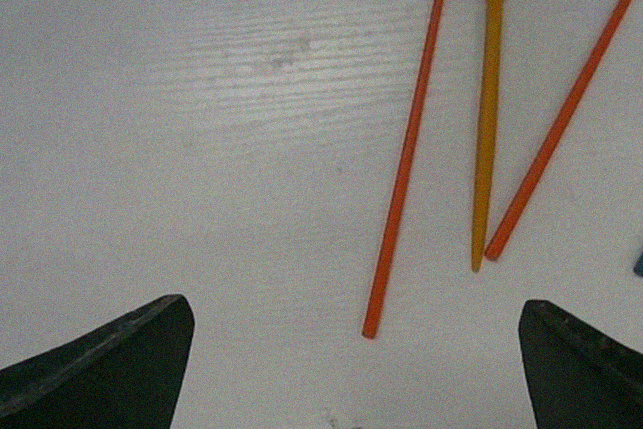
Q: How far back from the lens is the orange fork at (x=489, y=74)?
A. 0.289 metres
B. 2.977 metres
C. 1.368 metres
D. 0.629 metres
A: A.
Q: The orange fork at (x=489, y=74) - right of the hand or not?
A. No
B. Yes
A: B.
